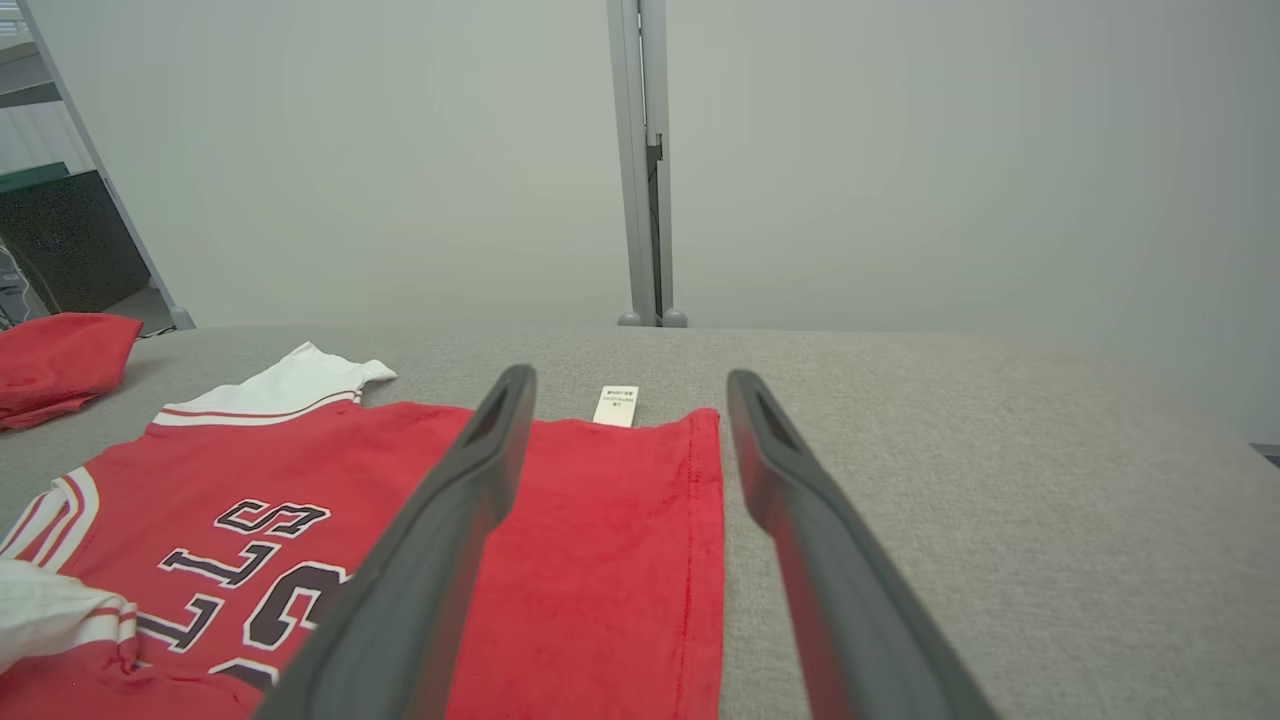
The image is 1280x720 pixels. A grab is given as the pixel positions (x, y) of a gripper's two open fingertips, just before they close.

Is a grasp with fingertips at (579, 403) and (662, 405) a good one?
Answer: Yes

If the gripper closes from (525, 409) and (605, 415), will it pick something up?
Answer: No

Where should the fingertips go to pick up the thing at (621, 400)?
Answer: [[577, 409], [657, 413]]

